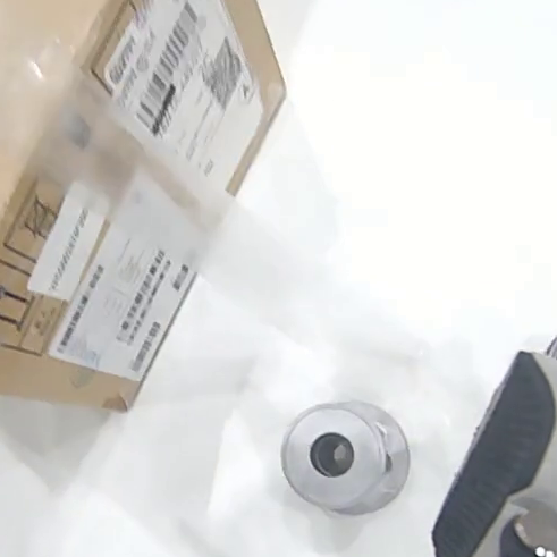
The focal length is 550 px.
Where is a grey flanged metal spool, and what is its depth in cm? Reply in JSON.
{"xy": [344, 454], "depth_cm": 24.5}
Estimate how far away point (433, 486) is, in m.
0.283
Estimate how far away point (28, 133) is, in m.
0.198
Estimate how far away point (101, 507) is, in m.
0.351
